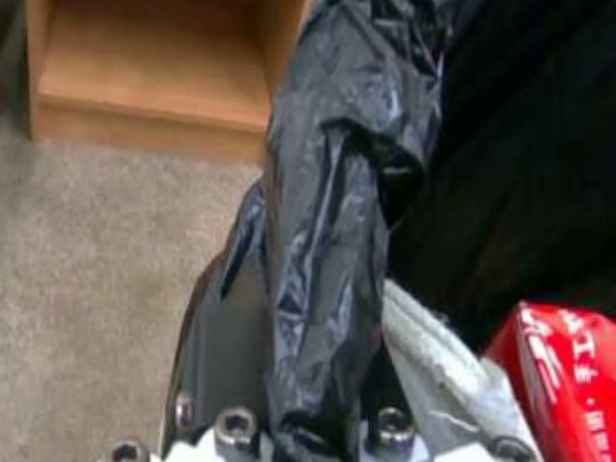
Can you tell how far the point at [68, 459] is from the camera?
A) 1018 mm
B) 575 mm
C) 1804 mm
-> B
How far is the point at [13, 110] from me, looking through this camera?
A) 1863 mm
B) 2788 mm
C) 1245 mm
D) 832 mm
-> D
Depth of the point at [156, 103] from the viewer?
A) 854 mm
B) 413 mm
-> A
